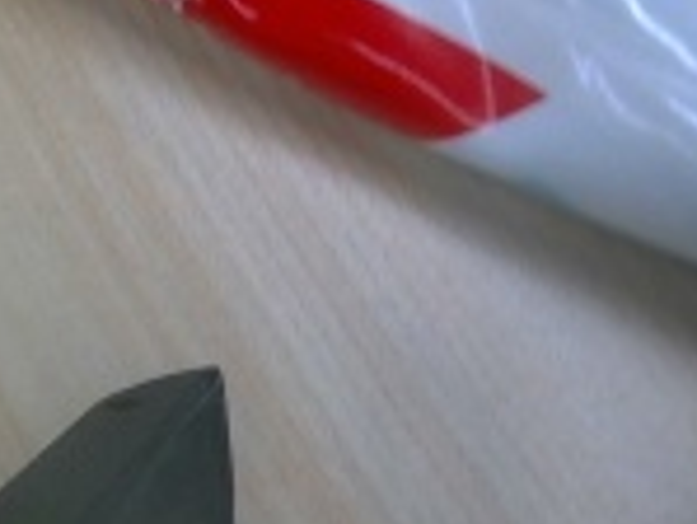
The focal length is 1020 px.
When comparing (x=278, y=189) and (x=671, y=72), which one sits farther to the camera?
(x=278, y=189)

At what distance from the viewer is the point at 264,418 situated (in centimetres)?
13.1

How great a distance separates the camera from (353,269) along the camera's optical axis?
13.7 cm

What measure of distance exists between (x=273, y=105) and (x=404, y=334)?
0.037 m

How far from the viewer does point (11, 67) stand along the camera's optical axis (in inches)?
5.84

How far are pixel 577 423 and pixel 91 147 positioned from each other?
74 millimetres

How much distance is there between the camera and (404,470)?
0.419ft

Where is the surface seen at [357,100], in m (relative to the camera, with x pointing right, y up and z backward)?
(0.002, 0.020, -0.130)

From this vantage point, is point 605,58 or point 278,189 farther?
point 278,189

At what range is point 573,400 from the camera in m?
0.129

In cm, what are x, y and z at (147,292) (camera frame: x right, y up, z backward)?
(-2.5, -0.4, -13.7)

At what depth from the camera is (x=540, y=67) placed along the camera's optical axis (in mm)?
118

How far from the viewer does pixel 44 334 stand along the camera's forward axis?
136 mm

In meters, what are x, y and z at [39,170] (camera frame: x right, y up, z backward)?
(-0.039, 0.011, -0.143)

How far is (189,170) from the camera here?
0.142 meters

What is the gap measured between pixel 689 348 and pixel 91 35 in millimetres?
92

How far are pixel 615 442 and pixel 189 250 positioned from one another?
6.1cm

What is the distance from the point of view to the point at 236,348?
13.4 cm
